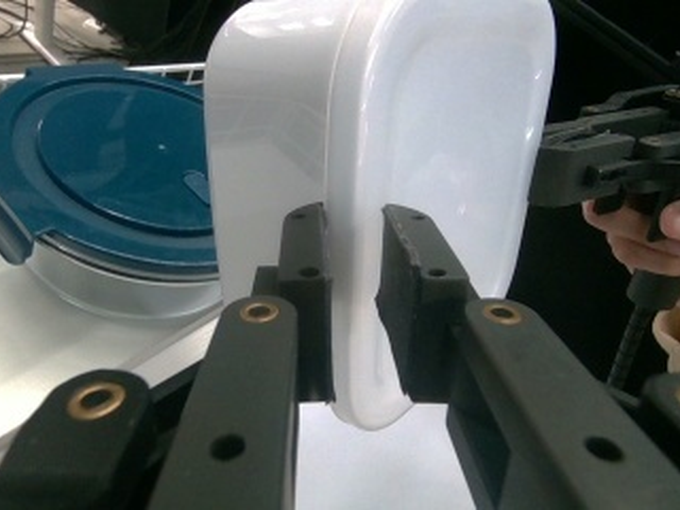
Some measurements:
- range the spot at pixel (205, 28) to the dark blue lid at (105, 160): 64.4 inches.
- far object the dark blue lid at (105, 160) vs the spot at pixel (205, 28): The spot at pixel (205, 28).
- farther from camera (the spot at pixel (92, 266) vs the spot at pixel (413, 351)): The spot at pixel (92, 266).
